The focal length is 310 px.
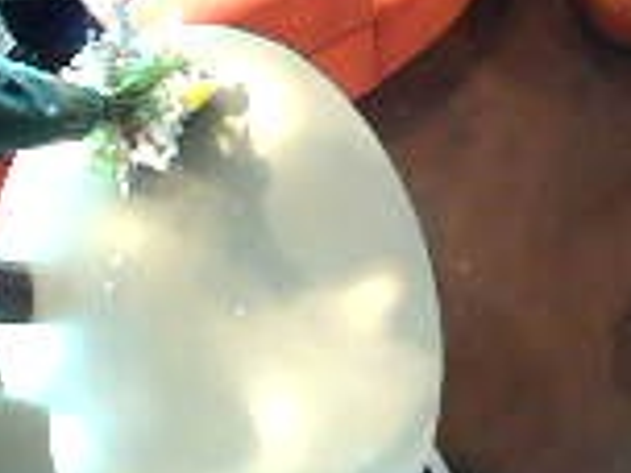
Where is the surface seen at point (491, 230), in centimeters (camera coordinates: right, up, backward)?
(61.2, 0.8, -97.8)

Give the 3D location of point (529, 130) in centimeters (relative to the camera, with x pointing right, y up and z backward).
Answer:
(80.5, 39.1, -95.4)

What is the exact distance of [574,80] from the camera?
0.895 metres

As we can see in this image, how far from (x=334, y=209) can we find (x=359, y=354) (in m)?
0.152

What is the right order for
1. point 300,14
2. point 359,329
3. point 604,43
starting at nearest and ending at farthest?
point 359,329 → point 300,14 → point 604,43

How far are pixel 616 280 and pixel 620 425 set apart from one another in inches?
24.44

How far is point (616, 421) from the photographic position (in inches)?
29.96

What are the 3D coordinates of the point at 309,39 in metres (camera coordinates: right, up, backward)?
(-0.034, 0.491, -0.694)

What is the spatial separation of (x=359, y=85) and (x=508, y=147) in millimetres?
607

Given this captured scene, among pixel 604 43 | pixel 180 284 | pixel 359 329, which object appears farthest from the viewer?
pixel 604 43

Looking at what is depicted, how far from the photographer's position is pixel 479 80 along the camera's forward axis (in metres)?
1.026

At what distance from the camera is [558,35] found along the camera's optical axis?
920 mm

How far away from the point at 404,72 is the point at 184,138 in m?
1.048

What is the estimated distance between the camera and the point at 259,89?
1.219 ft

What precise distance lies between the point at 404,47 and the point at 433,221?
24.63 inches

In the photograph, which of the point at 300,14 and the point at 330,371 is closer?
the point at 330,371

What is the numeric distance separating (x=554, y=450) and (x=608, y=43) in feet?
5.877

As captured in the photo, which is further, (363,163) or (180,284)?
(180,284)

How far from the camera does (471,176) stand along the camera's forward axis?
39.85 inches

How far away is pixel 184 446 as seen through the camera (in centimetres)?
35.5

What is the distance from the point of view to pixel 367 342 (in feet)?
1.013

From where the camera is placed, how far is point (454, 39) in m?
1.070

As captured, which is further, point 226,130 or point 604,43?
point 604,43
